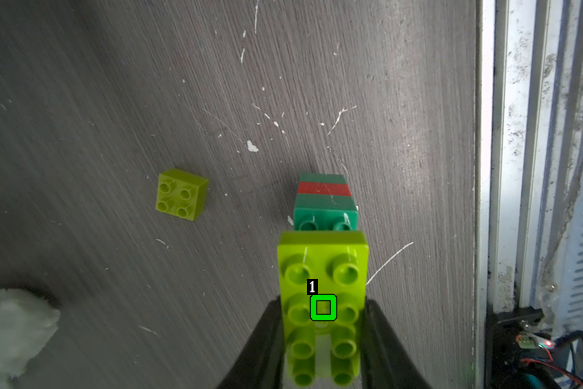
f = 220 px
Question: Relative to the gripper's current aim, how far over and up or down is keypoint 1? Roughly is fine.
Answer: right 0 centimeters and up 2 centimeters

